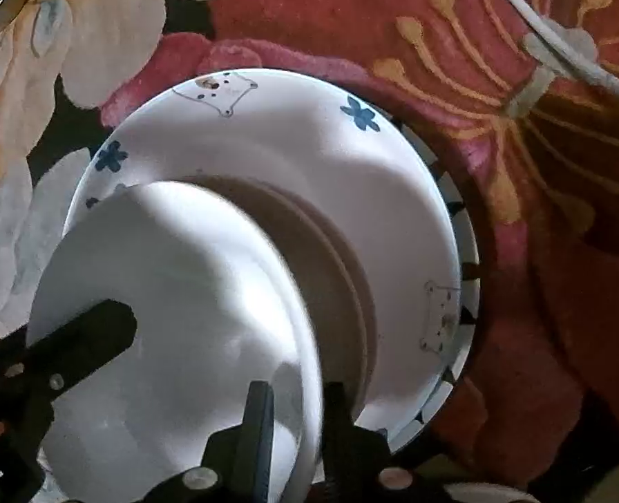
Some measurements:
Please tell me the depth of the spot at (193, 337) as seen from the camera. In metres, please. 0.144m from the camera.
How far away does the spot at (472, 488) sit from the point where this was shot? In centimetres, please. Its depth is about 17.6cm.
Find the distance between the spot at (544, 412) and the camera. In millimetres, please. 183mm.
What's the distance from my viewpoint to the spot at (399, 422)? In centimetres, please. Somewhere near 16.4cm.
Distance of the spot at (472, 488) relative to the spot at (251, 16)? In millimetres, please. Roughly 297mm in a straight line.
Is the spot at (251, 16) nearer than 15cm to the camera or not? No
